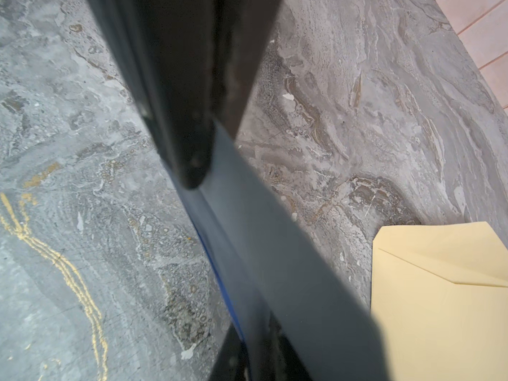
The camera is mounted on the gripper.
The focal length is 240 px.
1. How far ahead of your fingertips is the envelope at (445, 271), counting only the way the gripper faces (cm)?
14.1 cm forward.
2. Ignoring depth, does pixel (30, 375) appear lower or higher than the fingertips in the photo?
In the photo, pixel (30, 375) appears lower than the fingertips.
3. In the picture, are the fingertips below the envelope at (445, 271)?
Yes.
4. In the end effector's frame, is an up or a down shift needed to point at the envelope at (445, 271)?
Move the gripper down.
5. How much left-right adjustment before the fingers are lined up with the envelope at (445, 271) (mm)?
Estimate: 205 mm to the right.
